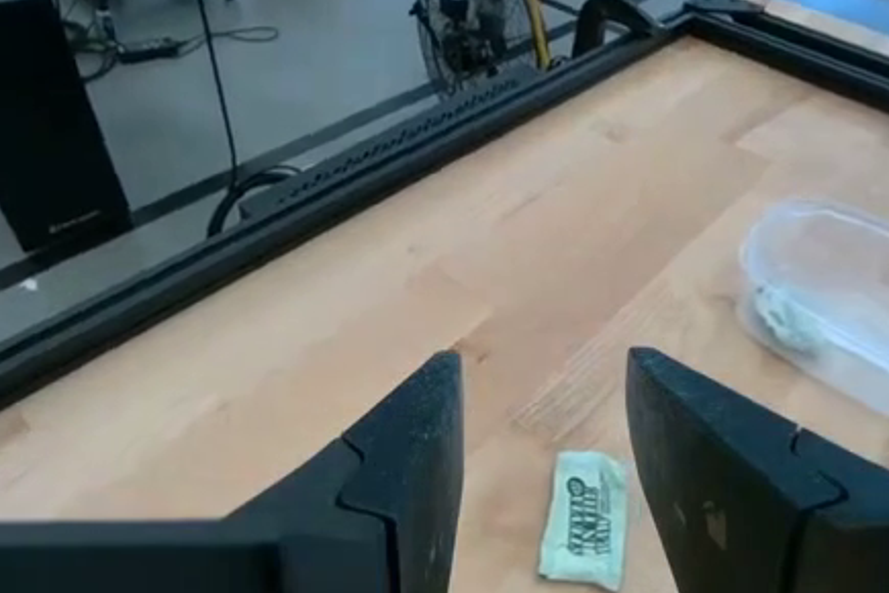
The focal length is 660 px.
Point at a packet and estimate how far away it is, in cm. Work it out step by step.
Location: (587, 518)
Edge pixels: (549, 516), (626, 524)
Size in pixels = sqrt((626 - 549)^2 + (524 - 516)^2) = 77 px
Actual size ≈ 3.2 cm
Distance from the camera = focal length * actual size / size in pixels = 660 * 3.2 / 77 = 27.4 cm
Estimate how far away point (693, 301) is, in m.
0.378
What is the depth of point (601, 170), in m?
0.468
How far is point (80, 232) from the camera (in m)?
1.548
